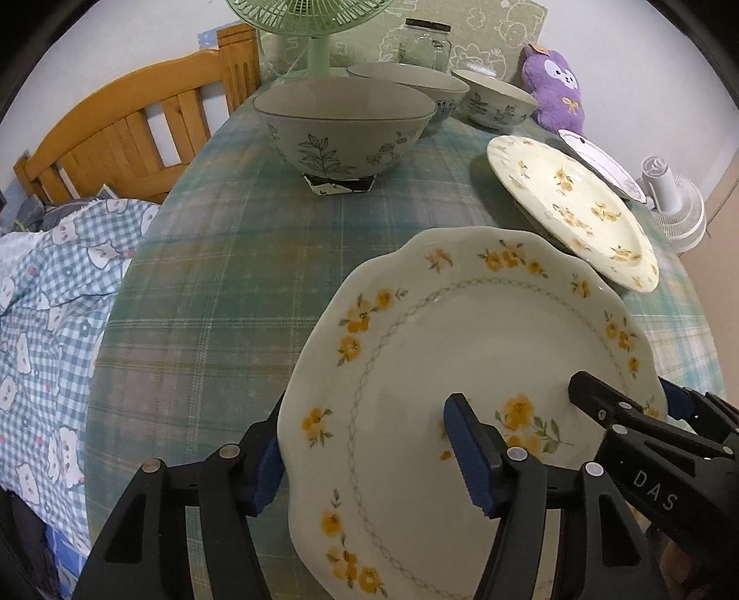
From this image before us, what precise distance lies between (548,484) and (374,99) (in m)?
0.267

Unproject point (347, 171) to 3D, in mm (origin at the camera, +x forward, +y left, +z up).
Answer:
(163, 16, 96)

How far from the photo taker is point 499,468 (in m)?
0.069

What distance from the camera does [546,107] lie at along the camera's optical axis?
1.110 feet

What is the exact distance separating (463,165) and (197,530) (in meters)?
0.343

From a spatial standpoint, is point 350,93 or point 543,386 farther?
point 350,93

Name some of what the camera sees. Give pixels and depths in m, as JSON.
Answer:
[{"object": "scalloped plate", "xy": [462, 346], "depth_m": 0.136}]

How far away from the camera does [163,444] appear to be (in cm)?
10.8

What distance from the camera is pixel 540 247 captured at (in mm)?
142

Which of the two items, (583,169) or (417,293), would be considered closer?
(417,293)

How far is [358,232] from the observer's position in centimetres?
18.1

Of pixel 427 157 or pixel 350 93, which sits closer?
pixel 350 93

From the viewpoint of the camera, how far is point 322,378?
0.337 ft

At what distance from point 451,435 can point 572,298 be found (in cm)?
11.6

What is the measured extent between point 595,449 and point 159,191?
94.3cm

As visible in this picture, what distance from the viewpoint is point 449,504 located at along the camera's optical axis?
0.337ft

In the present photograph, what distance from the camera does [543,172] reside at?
0.234m

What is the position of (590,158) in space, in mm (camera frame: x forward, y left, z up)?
(318, -376, 283)
